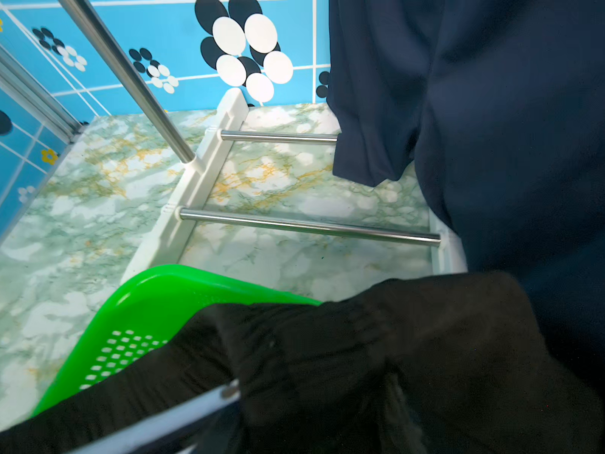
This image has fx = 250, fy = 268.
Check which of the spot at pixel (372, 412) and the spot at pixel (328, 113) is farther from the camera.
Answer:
the spot at pixel (328, 113)
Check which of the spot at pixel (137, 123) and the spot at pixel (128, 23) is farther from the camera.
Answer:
the spot at pixel (137, 123)
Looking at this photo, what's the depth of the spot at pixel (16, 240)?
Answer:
about 45.7 centimeters
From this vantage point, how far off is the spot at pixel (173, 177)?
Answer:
about 47.8 centimeters
